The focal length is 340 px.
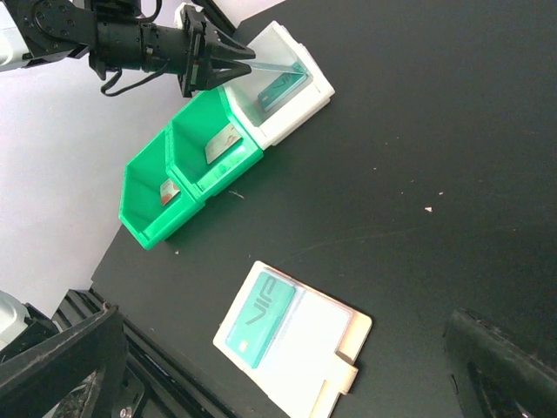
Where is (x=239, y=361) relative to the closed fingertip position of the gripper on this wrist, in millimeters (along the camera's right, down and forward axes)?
(-38, 119, 246)

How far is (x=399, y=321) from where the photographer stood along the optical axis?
0.888 feet

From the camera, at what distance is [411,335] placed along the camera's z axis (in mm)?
261

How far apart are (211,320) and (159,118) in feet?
1.815

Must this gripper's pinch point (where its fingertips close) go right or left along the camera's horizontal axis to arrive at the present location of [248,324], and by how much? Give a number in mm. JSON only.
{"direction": "left", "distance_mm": 30}

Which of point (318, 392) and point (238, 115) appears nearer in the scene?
point (318, 392)

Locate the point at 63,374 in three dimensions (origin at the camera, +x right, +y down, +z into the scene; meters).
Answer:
(-0.044, 0.034, 0.069)

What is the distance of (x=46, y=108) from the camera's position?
64.0 centimetres

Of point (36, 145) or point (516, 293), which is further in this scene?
point (36, 145)

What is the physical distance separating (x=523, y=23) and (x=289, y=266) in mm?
340

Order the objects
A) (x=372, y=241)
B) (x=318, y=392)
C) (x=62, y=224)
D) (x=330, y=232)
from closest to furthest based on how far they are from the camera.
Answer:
(x=318, y=392)
(x=372, y=241)
(x=330, y=232)
(x=62, y=224)

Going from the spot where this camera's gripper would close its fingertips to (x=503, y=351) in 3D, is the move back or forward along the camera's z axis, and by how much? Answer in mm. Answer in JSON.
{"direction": "back", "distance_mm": 26}

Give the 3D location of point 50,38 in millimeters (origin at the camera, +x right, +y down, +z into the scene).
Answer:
(-231, -176, 345)

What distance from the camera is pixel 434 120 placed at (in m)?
0.343

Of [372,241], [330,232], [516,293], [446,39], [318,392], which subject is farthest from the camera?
[446,39]

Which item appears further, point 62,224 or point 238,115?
point 62,224

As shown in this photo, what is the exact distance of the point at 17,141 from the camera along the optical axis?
61.5cm

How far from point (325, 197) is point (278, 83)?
269mm

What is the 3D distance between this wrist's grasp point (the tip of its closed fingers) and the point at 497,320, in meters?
0.206

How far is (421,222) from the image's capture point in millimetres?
300

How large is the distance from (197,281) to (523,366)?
42.5 cm

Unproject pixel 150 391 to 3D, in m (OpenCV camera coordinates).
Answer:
(-0.148, 0.216, 0.402)

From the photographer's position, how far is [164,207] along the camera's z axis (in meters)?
0.608

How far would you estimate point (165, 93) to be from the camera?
0.799 metres

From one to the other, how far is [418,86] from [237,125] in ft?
0.742

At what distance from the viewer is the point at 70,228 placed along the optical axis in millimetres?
690

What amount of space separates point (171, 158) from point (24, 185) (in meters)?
0.345
